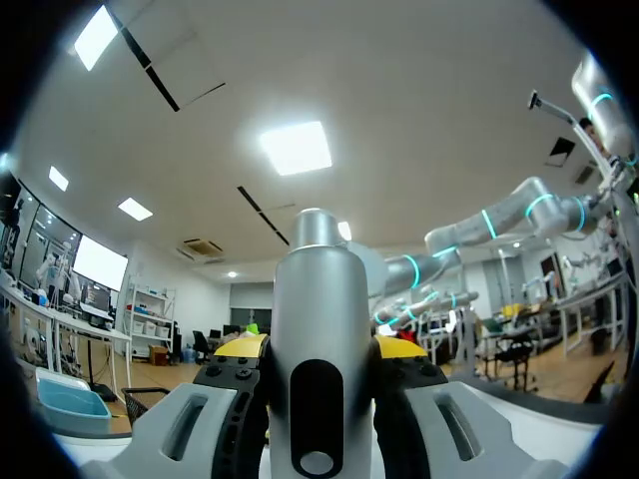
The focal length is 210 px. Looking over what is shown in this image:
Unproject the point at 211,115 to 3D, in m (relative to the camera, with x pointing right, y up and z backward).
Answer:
(-1.027, 1.197, -1.439)

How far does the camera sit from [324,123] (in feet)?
5.595

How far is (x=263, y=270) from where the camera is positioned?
501.2cm

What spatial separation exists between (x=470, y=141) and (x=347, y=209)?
190.6 cm

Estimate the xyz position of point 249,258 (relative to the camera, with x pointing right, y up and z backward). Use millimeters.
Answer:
(-1641, -258, -4409)

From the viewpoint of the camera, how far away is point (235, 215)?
293.7 cm

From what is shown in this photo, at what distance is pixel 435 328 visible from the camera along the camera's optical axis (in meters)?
4.046

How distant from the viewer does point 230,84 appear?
47.36 inches

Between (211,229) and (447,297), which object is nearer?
(447,297)

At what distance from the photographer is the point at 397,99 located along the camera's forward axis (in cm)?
143.3

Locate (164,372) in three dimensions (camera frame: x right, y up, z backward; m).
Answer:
(-2.718, -2.134, -2.324)

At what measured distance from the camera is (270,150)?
1849 millimetres

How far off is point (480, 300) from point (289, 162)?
5416mm

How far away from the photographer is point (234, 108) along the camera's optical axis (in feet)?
4.697

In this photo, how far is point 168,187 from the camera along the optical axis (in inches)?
85.96

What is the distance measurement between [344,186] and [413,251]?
249.1 cm

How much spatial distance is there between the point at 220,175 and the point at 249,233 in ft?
4.598

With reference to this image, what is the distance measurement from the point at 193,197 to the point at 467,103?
3.432m

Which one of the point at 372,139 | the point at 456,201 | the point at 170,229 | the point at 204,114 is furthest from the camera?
the point at 170,229

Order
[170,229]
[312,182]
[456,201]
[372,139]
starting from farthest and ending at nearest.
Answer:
[170,229]
[456,201]
[312,182]
[372,139]

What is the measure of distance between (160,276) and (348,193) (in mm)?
4446

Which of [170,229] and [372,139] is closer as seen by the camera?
[372,139]

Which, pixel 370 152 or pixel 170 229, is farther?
pixel 170 229
